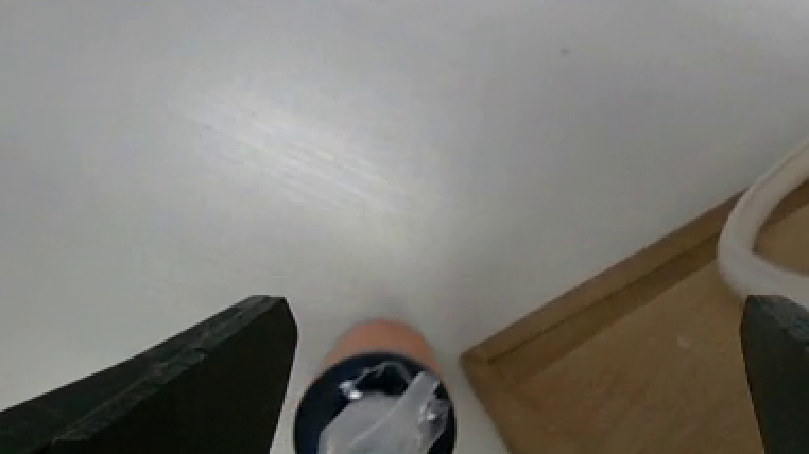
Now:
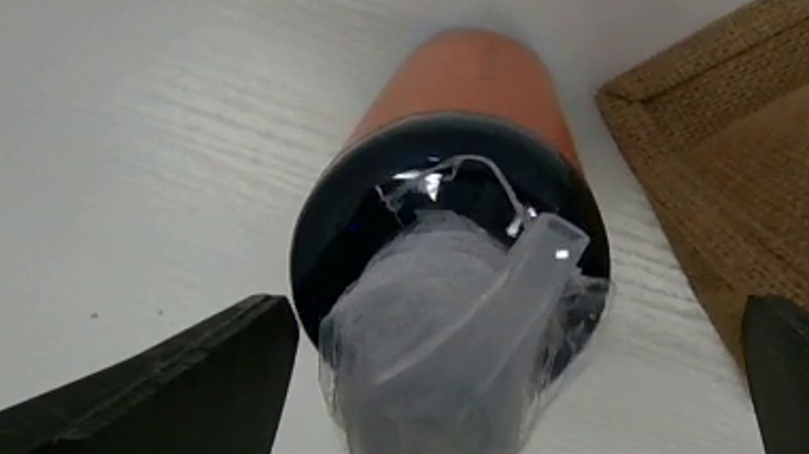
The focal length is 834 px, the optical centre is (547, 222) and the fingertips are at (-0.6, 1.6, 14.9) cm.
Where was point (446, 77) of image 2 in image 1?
[370, 336]
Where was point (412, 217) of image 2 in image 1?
[356, 395]
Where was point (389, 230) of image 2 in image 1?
[345, 403]
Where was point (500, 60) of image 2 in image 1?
[398, 336]
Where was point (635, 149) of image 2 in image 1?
[485, 392]
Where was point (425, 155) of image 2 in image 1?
[362, 368]
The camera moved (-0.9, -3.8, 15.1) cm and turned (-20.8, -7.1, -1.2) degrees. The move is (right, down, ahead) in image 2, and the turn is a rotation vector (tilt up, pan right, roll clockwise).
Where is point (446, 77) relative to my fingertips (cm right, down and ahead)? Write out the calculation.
In image 1: (370, 336)
Lens distortion: too large to triangulate
Depth ≈ 18.1 cm
Right of the camera = (x - centre x) · depth / focal length = (446 - 547) · 18.1 / 834 = -2.2 cm
Down from the camera = (y - centre y) · depth / focal length = (77 - 222) · 18.1 / 834 = -3.1 cm
Offset = (right, down, depth) - fingertips = (-2.2, -3.1, 18.1) - (-0.6, 1.6, 14.9) = (-1.6, -4.7, 3.2) cm
Is that point where the fingertips would close? no
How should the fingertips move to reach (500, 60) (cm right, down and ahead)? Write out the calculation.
In image 1: (398, 336)
Lens distortion: too large to triangulate
Depth ≈ 21.6 cm
Right of the camera = (x - centre x) · depth / focal length = (500 - 547) · 21.6 / 834 = -1.2 cm
Down from the camera = (y - centre y) · depth / focal length = (60 - 222) · 21.6 / 834 = -4.2 cm
Offset = (right, down, depth) - fingertips = (-1.2, -4.2, 21.6) - (-0.6, 1.6, 14.9) = (-0.6, -5.8, 6.7) cm
Is that point where the fingertips would close? no
